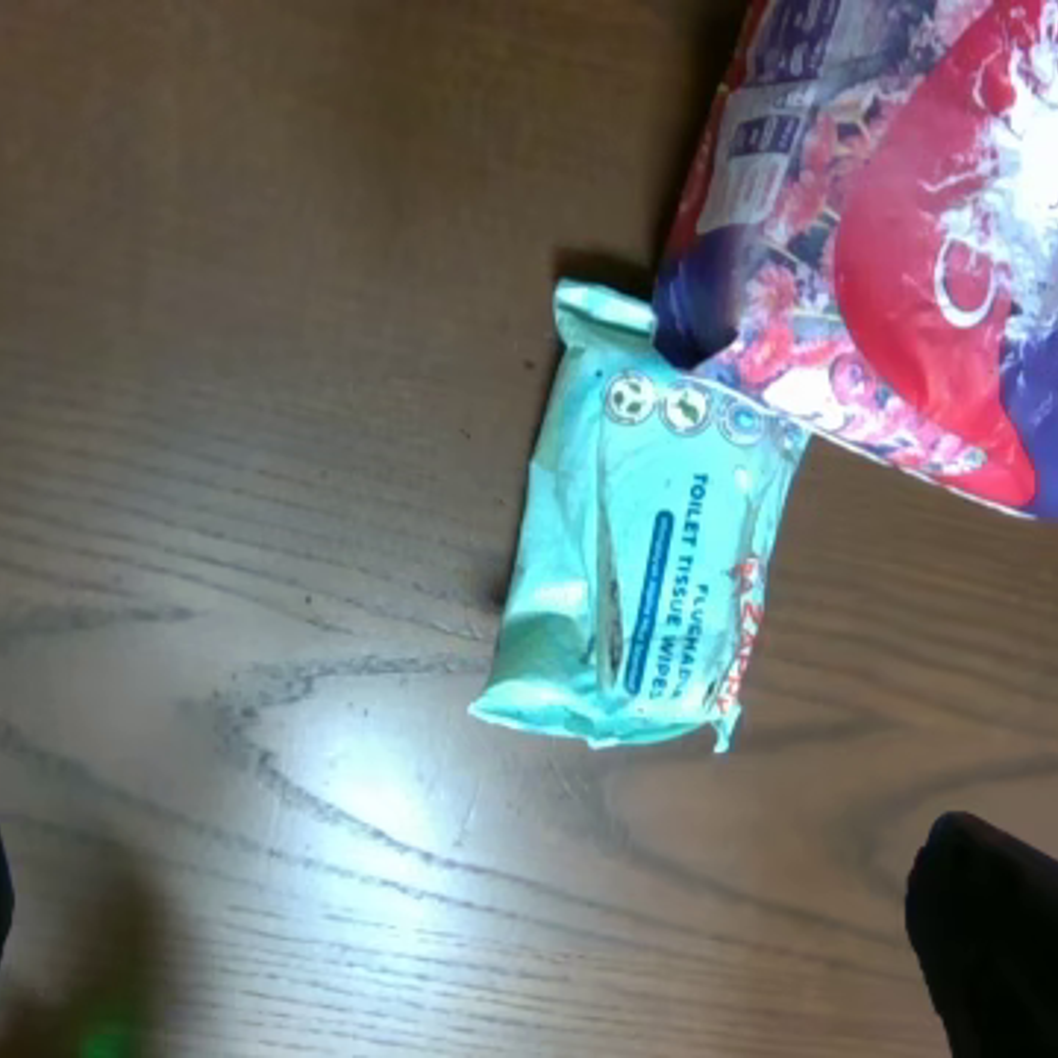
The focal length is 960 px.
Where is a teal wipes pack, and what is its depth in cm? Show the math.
Position in the image: (665, 459)
Edge pixels: (528, 502), (770, 551)
Size in the image = sqrt((770 - 528)^2 + (551 - 502)^2) = 247 px
Actual size ≈ 6.6 cm
Depth = focal length * actual size / size in the image = 960 * 6.6 / 247 = 25.7 cm
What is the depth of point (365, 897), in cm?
31.2
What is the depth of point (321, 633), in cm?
28.7
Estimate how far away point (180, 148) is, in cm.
25.1
